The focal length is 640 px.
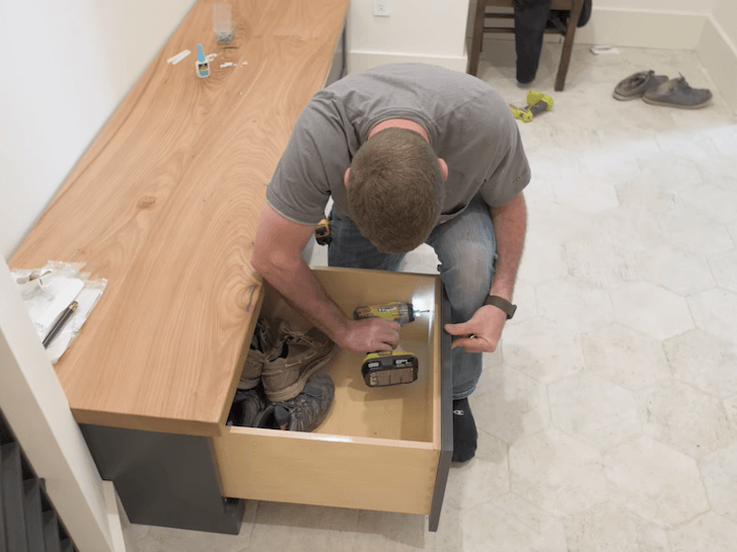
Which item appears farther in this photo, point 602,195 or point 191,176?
point 602,195

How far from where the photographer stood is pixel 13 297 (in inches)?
34.8

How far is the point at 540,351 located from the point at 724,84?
1.89m

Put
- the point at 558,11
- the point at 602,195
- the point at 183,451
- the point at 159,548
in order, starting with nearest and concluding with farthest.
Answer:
1. the point at 183,451
2. the point at 159,548
3. the point at 602,195
4. the point at 558,11

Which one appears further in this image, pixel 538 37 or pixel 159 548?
pixel 538 37

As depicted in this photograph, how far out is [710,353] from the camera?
174 cm

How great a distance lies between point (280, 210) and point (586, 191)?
1472 mm

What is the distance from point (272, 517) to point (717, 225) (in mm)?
1726

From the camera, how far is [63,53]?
1432 mm

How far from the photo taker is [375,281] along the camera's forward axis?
4.66ft

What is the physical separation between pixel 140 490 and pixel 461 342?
0.70 metres

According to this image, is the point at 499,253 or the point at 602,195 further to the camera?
the point at 602,195

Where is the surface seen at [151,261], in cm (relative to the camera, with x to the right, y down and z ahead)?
(-44, -3, 129)

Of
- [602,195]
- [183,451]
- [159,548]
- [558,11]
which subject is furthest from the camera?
[558,11]

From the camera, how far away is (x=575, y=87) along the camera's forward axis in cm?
288

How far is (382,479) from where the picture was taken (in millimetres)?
1169

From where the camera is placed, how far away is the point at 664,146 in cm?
252

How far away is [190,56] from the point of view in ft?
6.25

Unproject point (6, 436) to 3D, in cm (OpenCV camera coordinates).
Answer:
(-55, 24, 97)

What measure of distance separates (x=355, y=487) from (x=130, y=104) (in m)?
1.15

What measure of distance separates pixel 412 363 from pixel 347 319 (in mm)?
168

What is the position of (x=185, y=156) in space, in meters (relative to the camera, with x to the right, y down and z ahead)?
(-0.44, -0.29, 1.54)

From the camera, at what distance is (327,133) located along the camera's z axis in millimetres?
1156
